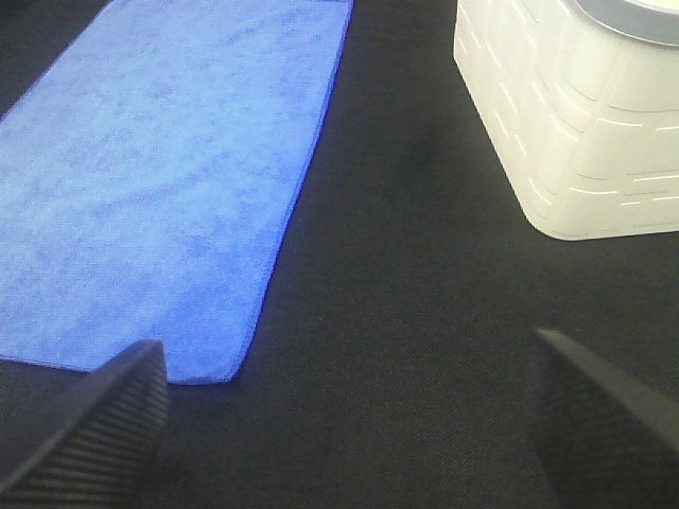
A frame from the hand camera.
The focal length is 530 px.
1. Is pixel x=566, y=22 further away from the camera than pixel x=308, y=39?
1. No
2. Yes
1
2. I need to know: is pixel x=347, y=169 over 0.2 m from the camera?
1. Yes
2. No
1
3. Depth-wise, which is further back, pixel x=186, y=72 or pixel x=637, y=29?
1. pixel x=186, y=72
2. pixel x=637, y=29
1
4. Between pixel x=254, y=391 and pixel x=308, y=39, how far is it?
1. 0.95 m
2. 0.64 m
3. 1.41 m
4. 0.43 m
4
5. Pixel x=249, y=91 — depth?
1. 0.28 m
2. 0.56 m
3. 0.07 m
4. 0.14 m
2
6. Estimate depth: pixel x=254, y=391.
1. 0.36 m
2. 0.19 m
1
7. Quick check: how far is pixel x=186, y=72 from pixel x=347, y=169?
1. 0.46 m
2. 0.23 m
2
